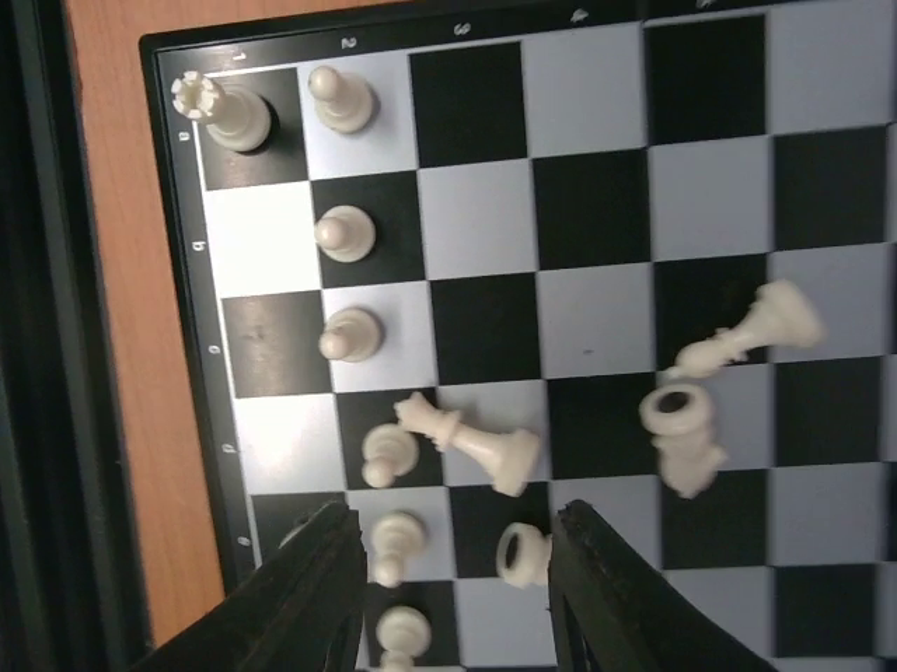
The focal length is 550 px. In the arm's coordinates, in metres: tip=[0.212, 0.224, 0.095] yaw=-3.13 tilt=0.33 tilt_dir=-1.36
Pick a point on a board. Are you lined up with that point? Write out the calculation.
Board: at (583, 175)
Going straight down, the gripper lands at: (471, 426)
Gap right in the picture ≈ 0.030 m
Gap up in the picture ≈ 0.071 m
Picture right, in the arm's axes = (cos(yaw), sin(yaw)) = (cos(-3.13), sin(-3.13)) = (-1.000, -0.012)
Picture up, in the arm's axes = (-sin(yaw), cos(yaw)) = (0.012, -1.000)
Move = gap right · picture right + gap up · picture up = 0.030 · (-1.000, -0.012) + 0.071 · (0.012, -1.000) = (-0.029, -0.071) m
Target = tip + move = (0.212, 0.224) + (-0.029, -0.071) = (0.183, 0.153) m
Length of the move = √((-0.029)² + (-0.071)²) = 0.077 m
Lined up (within 0.02 m)? 0.077 ≥ 0.02, so no
